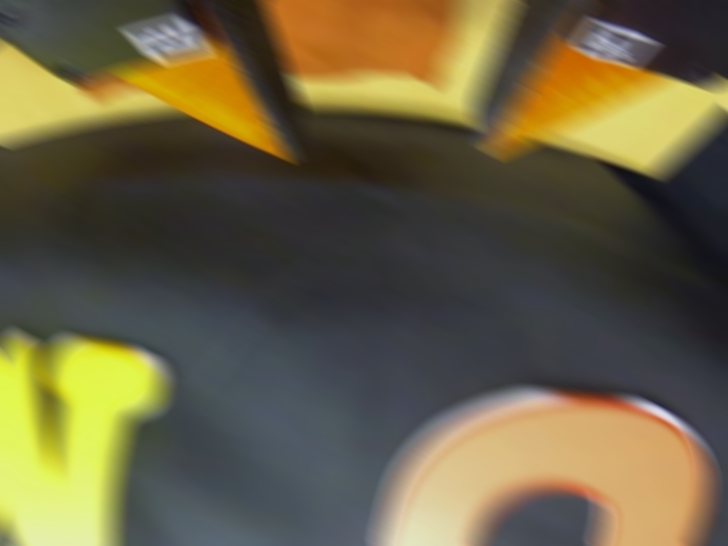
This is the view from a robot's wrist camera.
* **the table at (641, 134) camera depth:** 398 mm
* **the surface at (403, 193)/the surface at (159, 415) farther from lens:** the surface at (403, 193)
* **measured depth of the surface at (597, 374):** 272 mm
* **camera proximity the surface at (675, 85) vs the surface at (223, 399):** the surface at (223, 399)
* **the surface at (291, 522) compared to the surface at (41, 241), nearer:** the surface at (291, 522)
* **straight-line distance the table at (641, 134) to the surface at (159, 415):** 599 mm
